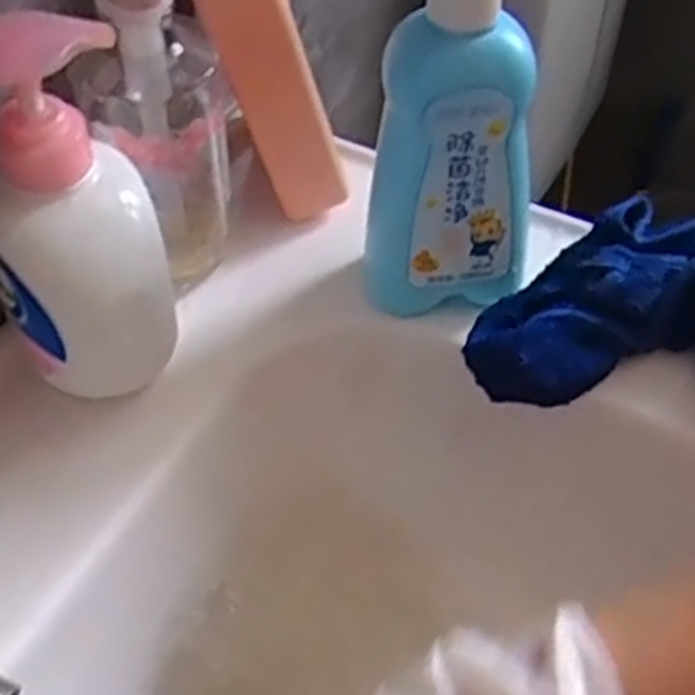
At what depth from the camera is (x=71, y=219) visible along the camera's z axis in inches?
14.94

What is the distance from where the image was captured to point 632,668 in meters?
0.270

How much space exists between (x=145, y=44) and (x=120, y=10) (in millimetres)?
20

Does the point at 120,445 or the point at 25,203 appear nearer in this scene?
the point at 25,203

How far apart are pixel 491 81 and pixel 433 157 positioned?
4.3 cm

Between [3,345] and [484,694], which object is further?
[3,345]

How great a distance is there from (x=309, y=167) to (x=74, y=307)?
0.171 meters

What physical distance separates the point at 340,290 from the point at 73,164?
15.9 centimetres

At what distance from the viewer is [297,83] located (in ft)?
1.546

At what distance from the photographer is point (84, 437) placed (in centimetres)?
48.7

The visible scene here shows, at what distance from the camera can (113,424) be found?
1.610ft

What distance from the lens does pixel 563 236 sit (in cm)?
53.6

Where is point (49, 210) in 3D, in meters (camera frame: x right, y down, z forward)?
(-0.117, -0.054, 0.376)

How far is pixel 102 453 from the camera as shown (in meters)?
0.489

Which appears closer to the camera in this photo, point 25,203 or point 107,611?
point 25,203

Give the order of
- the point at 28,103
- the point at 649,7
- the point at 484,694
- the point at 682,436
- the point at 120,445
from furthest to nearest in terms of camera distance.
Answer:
the point at 649,7 → the point at 120,445 → the point at 682,436 → the point at 28,103 → the point at 484,694

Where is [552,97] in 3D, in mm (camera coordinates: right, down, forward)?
(266, -324, 1195)

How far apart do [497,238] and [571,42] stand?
0.738m

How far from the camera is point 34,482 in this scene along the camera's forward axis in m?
0.477

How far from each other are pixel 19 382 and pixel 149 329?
95 millimetres

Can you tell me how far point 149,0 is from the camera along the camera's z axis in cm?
39.5

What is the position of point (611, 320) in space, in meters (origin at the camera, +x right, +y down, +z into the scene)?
(0.126, -0.013, 0.437)

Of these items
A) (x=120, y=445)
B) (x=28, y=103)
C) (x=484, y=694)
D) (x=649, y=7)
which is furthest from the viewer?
(x=649, y=7)
